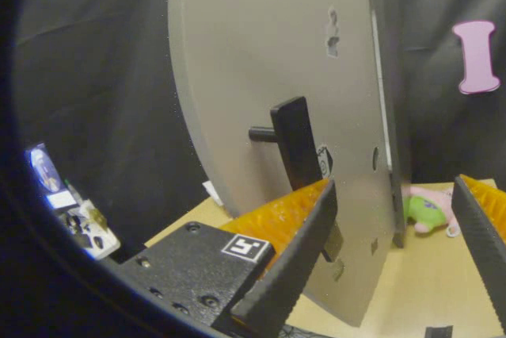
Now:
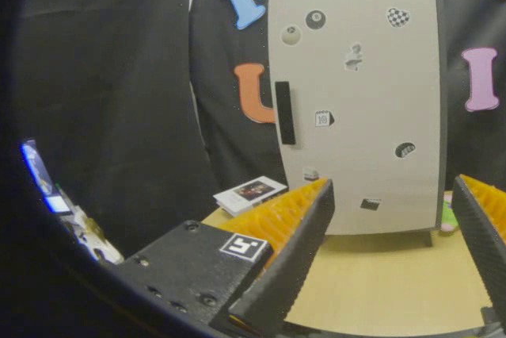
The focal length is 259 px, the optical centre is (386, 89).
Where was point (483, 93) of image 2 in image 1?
[480, 73]
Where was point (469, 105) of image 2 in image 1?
[463, 87]
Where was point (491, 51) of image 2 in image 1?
[487, 25]
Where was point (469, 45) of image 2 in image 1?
[461, 19]
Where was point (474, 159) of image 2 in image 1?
[471, 150]
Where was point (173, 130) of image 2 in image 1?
[172, 122]
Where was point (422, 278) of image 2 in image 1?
[383, 283]
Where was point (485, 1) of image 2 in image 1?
out of view
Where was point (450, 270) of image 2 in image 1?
[415, 277]
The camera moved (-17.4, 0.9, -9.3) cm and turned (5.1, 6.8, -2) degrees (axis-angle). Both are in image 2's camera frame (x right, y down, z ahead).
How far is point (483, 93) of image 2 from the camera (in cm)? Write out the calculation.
Same point in image 1: (480, 73)
Lens distortion: too large to triangulate
Depth ≈ 107.6 cm
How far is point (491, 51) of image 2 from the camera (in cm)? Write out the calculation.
Same point in image 1: (487, 25)
Lens distortion: too large to triangulate
Depth ≈ 105.3 cm
